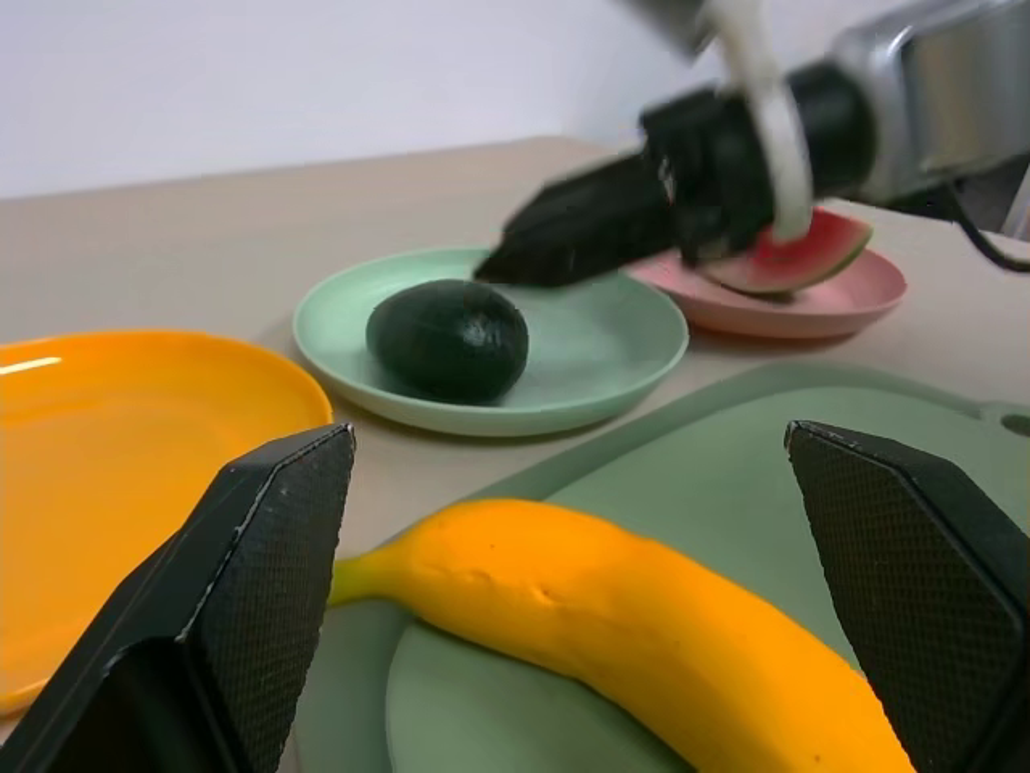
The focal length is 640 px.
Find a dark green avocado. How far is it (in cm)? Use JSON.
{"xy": [448, 338], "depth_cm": 25.1}
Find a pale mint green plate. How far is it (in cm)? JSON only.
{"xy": [613, 348], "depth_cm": 31.7}
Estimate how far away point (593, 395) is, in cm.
28.3
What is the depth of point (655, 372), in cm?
27.7
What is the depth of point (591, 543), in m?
0.159
